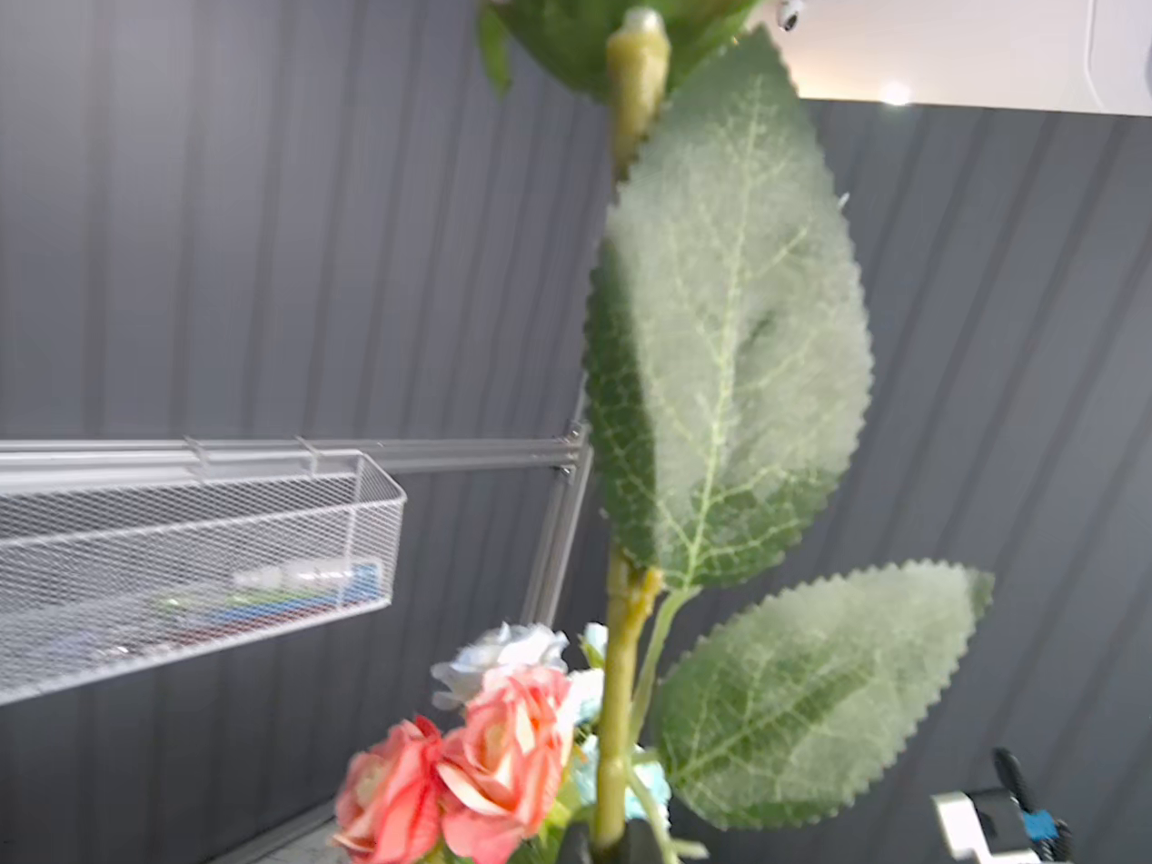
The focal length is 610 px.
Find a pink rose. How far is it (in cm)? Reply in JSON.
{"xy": [388, 799], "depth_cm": 30.2}
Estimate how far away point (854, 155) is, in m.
0.69
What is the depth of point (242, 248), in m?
0.51
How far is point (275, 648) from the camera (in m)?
0.68
